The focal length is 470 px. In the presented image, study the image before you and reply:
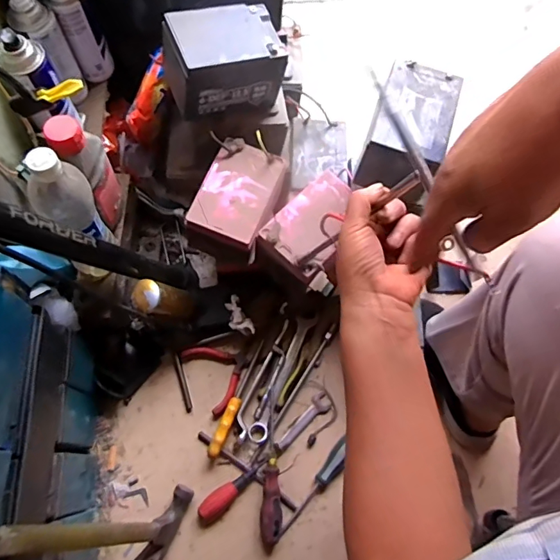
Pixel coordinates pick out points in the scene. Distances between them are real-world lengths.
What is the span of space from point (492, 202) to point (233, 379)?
0.553 meters

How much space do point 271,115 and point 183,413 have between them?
48.2 cm

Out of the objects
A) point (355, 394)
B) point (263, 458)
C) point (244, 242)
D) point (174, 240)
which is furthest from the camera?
point (174, 240)

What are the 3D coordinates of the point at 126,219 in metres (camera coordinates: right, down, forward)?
(-0.240, -0.093, 0.723)

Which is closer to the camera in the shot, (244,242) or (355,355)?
(355,355)

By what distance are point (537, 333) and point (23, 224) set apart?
0.489 metres

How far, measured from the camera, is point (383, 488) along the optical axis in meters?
0.344

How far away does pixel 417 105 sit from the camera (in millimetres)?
618

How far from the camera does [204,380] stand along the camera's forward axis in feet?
2.455

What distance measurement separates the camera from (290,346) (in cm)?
76.0

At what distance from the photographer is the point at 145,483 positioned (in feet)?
2.196

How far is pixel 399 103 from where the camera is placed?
613 millimetres

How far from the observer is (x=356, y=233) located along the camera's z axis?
40.5 centimetres

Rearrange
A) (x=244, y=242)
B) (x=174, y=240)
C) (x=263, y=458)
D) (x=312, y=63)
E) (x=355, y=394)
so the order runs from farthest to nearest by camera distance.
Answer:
(x=312, y=63)
(x=174, y=240)
(x=263, y=458)
(x=244, y=242)
(x=355, y=394)

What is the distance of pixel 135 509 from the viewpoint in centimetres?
65.4

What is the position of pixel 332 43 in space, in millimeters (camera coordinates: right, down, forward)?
(140, -637, 1285)

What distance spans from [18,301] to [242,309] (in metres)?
0.346

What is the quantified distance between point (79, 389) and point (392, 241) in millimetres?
467

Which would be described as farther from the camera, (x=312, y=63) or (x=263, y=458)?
(x=312, y=63)

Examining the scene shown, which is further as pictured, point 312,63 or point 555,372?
point 312,63

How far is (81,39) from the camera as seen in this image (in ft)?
2.220

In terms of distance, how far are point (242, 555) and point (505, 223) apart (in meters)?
0.606

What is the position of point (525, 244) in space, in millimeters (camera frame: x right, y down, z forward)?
(215, -30, 418)
